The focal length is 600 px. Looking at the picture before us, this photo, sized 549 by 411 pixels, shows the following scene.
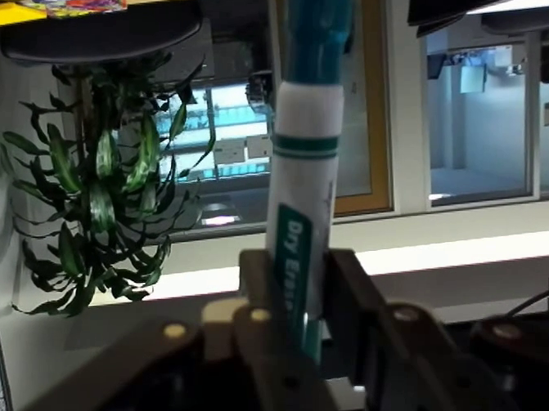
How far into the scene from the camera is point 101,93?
2.381 meters

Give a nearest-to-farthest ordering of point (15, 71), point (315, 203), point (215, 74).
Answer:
point (315, 203), point (15, 71), point (215, 74)

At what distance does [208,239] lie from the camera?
187.01 inches

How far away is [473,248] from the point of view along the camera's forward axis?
15.348 feet

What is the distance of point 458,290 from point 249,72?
2.368 metres

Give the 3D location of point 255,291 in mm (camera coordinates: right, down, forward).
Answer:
(-5, 20, 141)

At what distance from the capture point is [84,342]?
313.8 centimetres

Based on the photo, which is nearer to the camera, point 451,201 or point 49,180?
point 49,180

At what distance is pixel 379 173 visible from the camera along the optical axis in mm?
5263

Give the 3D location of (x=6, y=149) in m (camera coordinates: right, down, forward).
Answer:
(-1.162, -0.249, 2.487)

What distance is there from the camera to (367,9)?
198.91 inches

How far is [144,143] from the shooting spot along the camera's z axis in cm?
218.3

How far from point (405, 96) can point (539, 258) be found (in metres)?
1.739

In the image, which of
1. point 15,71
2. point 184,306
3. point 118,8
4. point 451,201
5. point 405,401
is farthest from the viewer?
point 451,201

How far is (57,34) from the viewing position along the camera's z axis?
134.3cm

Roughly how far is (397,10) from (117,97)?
10.735ft

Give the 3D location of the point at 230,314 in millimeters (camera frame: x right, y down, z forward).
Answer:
(-10, 24, 130)

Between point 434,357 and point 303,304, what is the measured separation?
0.202ft

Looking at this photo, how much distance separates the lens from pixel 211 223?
502.6 centimetres

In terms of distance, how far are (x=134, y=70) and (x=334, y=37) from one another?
243.8 centimetres

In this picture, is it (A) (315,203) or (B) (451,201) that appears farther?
(B) (451,201)

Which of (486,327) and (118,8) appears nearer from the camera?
(486,327)

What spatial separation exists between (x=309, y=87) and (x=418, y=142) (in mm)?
5226
